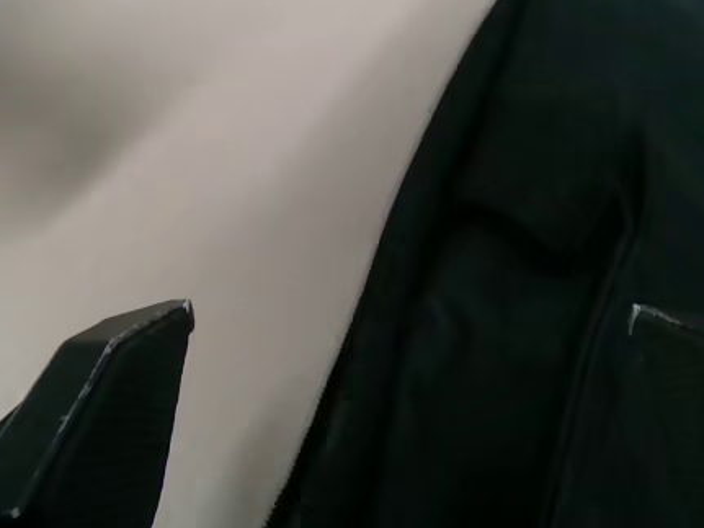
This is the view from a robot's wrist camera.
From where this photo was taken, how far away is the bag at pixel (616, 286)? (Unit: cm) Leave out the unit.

15.4

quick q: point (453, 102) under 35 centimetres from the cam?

yes

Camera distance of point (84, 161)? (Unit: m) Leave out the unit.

0.182

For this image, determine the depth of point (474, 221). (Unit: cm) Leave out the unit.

16.7

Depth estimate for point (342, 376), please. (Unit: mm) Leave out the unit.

147

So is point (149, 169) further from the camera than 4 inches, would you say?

yes

